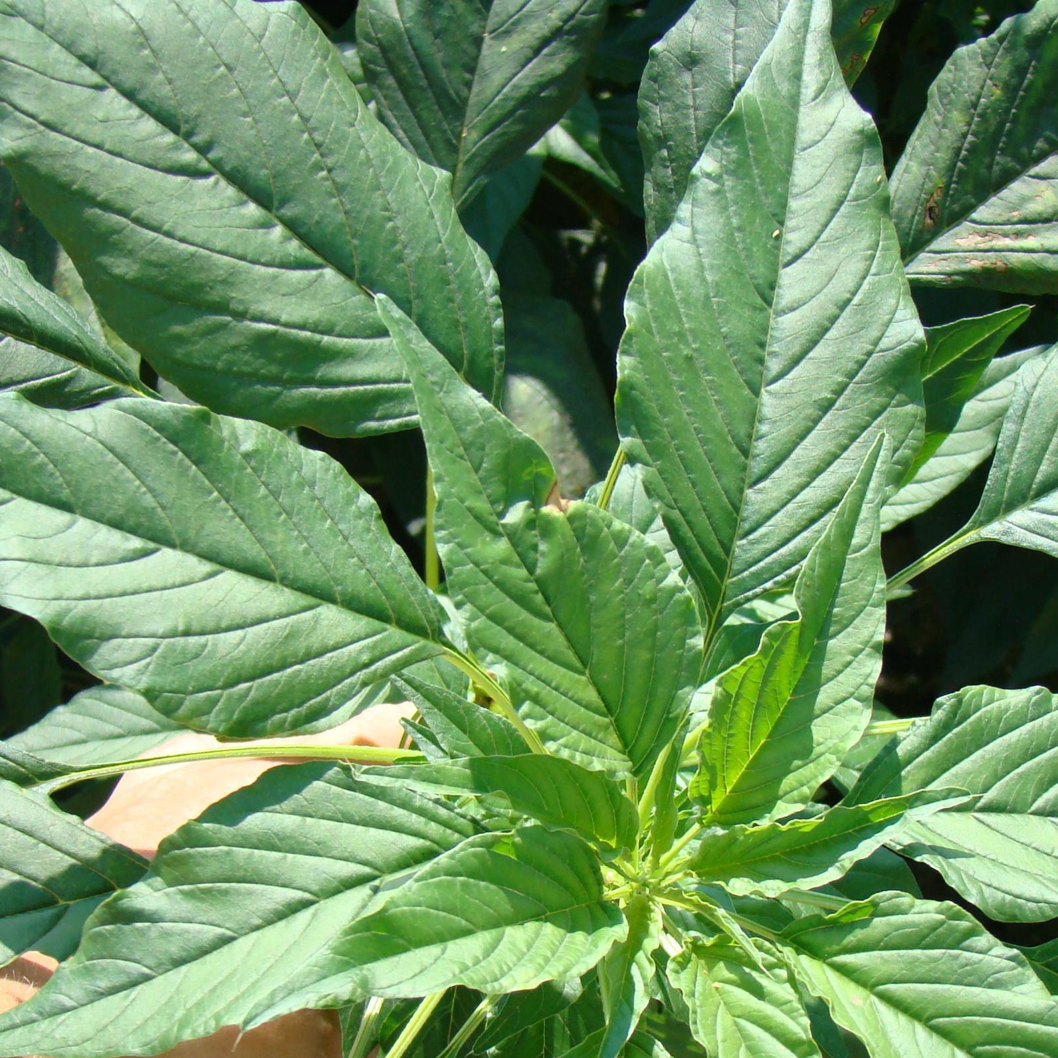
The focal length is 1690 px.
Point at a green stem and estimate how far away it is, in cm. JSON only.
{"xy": [240, 751], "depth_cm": 32.2}
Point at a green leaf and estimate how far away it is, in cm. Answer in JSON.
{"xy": [136, 539], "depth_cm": 26.7}
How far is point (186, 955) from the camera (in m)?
0.26
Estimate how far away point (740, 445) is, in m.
0.31
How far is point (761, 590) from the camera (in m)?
0.31
